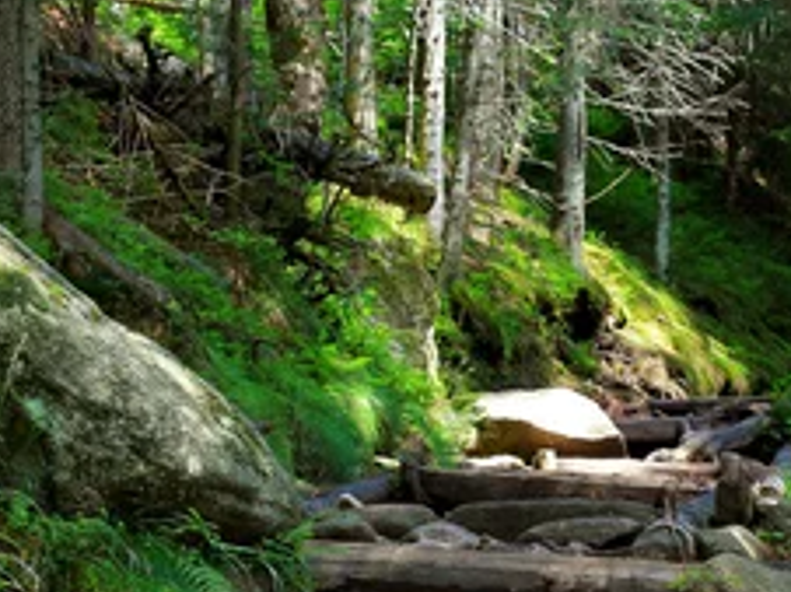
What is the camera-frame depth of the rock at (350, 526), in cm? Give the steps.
Edge pixels: (311, 534), (380, 537)
Actual size across the line of sight ≈ 35.3 cm
Size in the image = √((380 - 311)² + (537 - 534)²) = 69 px
Focal length ≈ 1660 px
Depth = focal length · actual size / size in the image = 1660 · 35.3 / 69 = 849.2 cm
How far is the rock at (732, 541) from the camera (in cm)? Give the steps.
Edge pixels: (698, 542), (768, 547)
Actual size across the line of sight ≈ 37.4 cm
Size in the image = √((768 - 698)² + (547 - 542)²) = 70 px
Depth = focal length · actual size / size in the image = 1660 · 37.4 / 70 = 886.9 cm
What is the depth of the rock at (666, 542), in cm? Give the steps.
Edge pixels: (627, 548), (697, 555)
Actual size across the line of sight ≈ 37.8 cm
Size in the image = √((697 - 627)² + (555 - 548)²) = 70 px
Depth = focal length · actual size / size in the image = 1660 · 37.8 / 70 = 896.4 cm
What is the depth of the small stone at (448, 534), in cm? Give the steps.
Edge pixels: (410, 531), (481, 541)
Actual size across the line of sight ≈ 38.0 cm
Size in the image = √((481 - 410)² + (541 - 531)²) = 72 px
Depth = focal length · actual size / size in the image = 1660 · 38.0 / 72 = 876.1 cm
